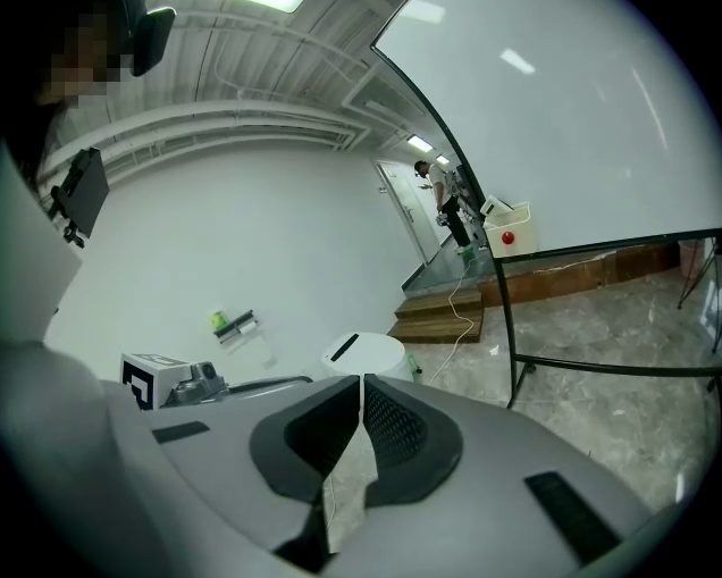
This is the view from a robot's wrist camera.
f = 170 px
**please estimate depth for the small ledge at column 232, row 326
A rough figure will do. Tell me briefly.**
Depth: 0.9 metres.

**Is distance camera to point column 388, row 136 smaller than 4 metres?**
Yes

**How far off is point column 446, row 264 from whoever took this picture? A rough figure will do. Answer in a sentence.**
Point column 446, row 264 sits about 2.5 metres away.

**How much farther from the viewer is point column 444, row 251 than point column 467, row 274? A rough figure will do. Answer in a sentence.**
Point column 444, row 251 sits 1.4 metres further back.

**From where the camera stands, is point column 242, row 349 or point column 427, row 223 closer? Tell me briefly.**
point column 242, row 349

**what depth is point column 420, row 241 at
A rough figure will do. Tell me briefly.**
Close to 2.9 metres.

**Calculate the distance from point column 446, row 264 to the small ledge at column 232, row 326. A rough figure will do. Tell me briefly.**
2.7 metres or so.

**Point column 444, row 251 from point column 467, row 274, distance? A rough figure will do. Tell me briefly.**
1.6 metres

